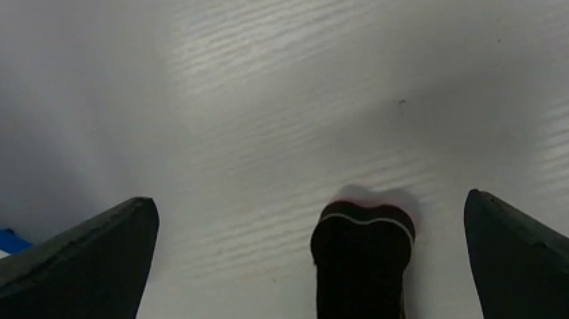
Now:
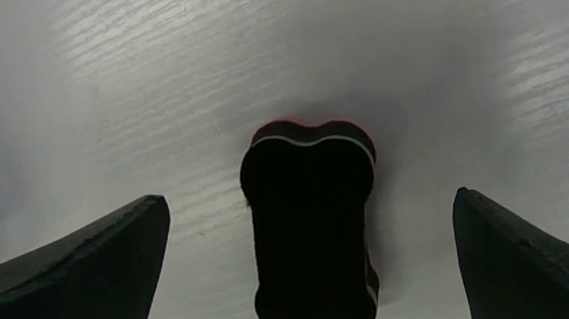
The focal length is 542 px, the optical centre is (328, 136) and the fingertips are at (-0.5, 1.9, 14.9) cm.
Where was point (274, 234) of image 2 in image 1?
[331, 289]
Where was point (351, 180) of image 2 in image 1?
[394, 254]
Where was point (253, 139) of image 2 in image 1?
[322, 213]
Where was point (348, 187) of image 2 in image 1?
[391, 258]
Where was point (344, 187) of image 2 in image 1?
[388, 258]
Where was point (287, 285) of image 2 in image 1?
out of view
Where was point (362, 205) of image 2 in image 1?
[401, 273]
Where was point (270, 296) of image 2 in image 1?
out of view
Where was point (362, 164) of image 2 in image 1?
[403, 242]
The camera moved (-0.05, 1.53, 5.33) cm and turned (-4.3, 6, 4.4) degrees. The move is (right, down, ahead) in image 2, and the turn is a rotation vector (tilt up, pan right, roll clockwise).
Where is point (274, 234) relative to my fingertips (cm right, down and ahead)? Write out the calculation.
Same point in image 1: (331, 289)
Lens distortion: small
With the camera's turn undone = (331, 289) rotated by (4.3, -6, -4.4) degrees = (285, 248)
Parallax in y = 248 - 234 = 14 px
Pixels from centre = 248 - 136 = 112 px
Depth = (focal length × move down - pixels from centre × move ahead) / parallax = (542 × 1.53 - 112 × 5.33) / 14 = (829.26 - 596.96) / 14 = 232.3 / 14 = 16.6 cm
Right of the camera = (x - centre x) × depth / focal length = (274 - 328) × 16.6 / 542 = -1.7 cm
Down from the camera = (y - centre y) × depth / focal length = (234 - 136) × 16.6 / 542 = 3.0 cm
From the fingertips = (right, down, depth) - fingertips = (-1.7, 3.0, 16.6) - (-0.5, 1.9, 14.9) = (-1.2, 1.1, 1.7) cm
Between the fingers? no
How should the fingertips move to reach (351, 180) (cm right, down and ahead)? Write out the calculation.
Same point in image 1: (394, 254)
Lens distortion: small
With the camera's turn undone = (394, 254) rotated by (4.3, -6, -4.4) degrees = (344, 208)
Parallax in y = 208 - 180 = 28 px
Pixels from centre = 208 - 136 = 72 px
Depth = (focal length × move down - pixels from centre × move ahead) / parallax = (542 × 1.53 - 72 × 5.33) / 28 = (829.26 - 383.76) / 28 = 445.5 / 28 = 15.9 cm
Right of the camera = (x - centre x) × depth / focal length = (351 - 328) × 15.9 / 542 = 0.7 cm
Down from the camera = (y - centre y) × depth / focal length = (180 - 136) × 15.9 / 542 = 1.3 cm
From the fingertips = (right, down, depth) - fingertips = (0.7, 1.3, 15.9) - (-0.5, 1.9, 14.9) = (1.2, -0.6, 1.0) cm
Between the fingers? maybe
